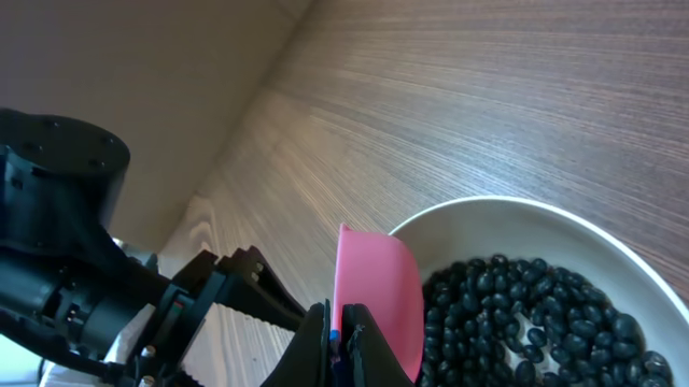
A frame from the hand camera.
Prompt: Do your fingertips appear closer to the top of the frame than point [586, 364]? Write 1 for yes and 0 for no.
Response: 1

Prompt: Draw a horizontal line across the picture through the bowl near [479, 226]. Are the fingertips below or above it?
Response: below

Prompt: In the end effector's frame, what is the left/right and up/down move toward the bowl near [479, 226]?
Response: right: 7.7 centimeters and down: 2.7 centimeters

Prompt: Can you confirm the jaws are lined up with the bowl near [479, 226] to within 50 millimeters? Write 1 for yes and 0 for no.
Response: 0

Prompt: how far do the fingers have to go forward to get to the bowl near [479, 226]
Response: approximately 9.8 centimeters

